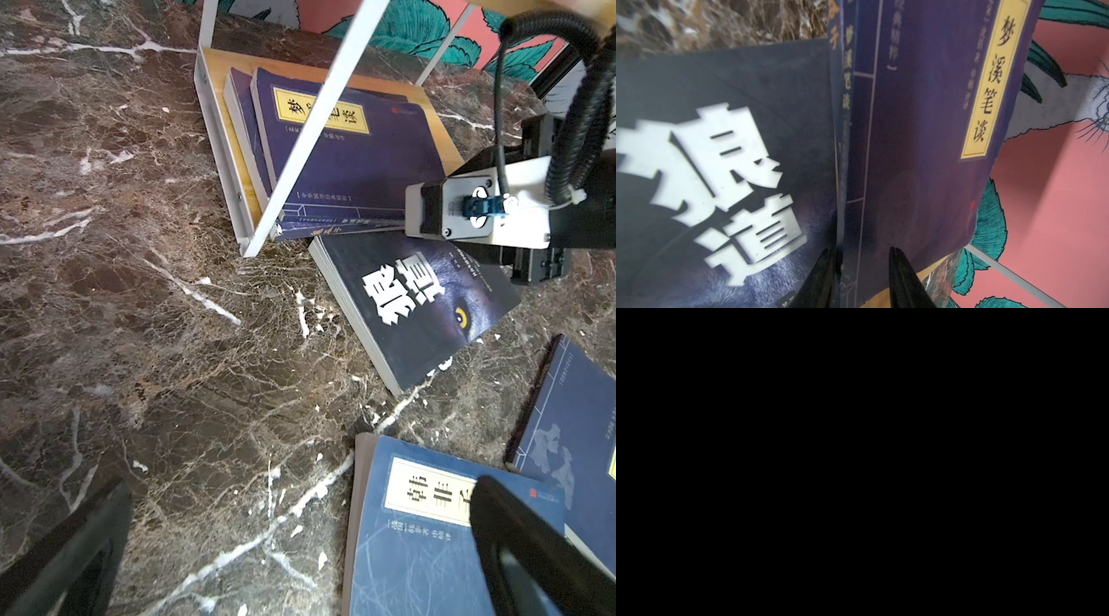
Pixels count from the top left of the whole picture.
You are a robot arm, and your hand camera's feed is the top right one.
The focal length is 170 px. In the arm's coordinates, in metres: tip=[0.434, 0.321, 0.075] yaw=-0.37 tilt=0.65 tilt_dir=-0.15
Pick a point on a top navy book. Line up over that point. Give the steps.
Top navy book: pixel (923, 133)
Going straight down, the gripper lands at: (858, 258)
Offset right in the picture ~ 0.037 m
Offset up in the picture ~ 0.060 m
Picture right, in the arm's axes = (cos(yaw), sin(yaw)) = (cos(-0.37), sin(-0.37)) = (0.932, -0.362)
Picture up, in the arm's axes = (-sin(yaw), cos(yaw)) = (0.362, 0.932)
Move = offset right * picture right + offset up * picture up = 0.037 * (0.932, -0.362) + 0.060 * (0.362, 0.932) = (0.056, 0.043) m
Target = tip + move = (0.434, 0.321) + (0.056, 0.043) = (0.490, 0.364) m
Distance to move = sqrt(0.056**2 + 0.043**2) = 0.071 m
Lined up already (within 0.02 m)? 0.071 >= 0.02, so no
